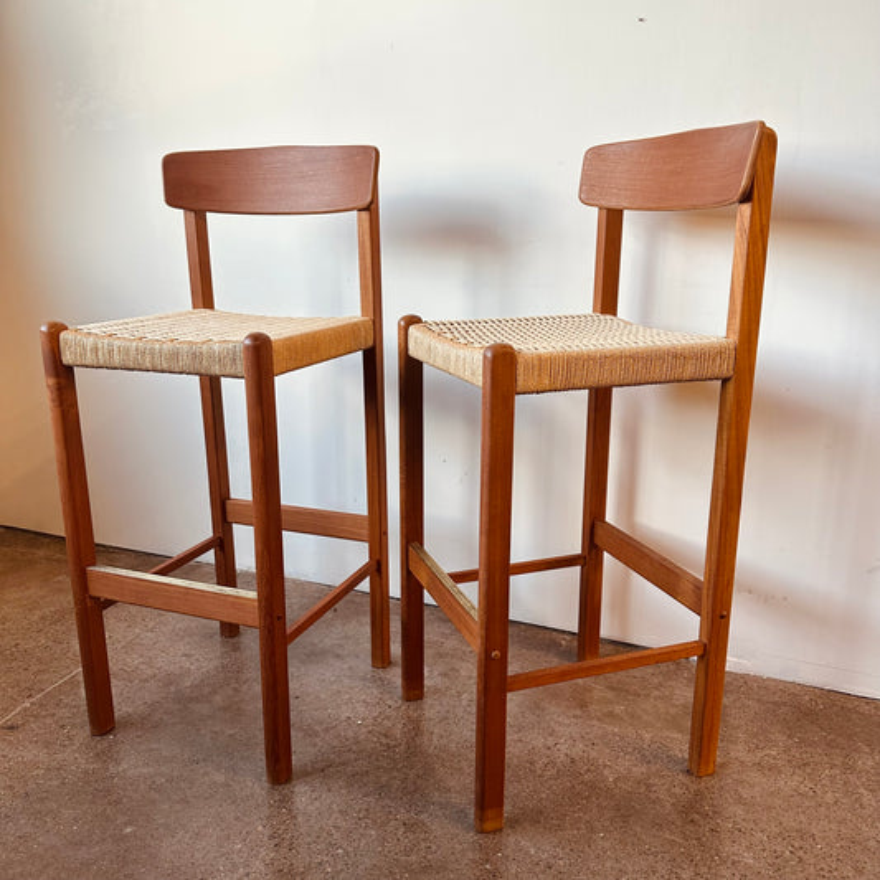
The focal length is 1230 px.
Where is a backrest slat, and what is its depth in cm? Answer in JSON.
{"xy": [273, 180], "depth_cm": 219.3}
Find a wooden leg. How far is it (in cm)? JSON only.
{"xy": [494, 580], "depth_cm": 181.4}
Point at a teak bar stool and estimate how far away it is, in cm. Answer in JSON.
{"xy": [593, 370], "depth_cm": 177.5}
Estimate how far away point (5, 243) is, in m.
2.848
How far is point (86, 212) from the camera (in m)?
2.729
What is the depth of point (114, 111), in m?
2.628
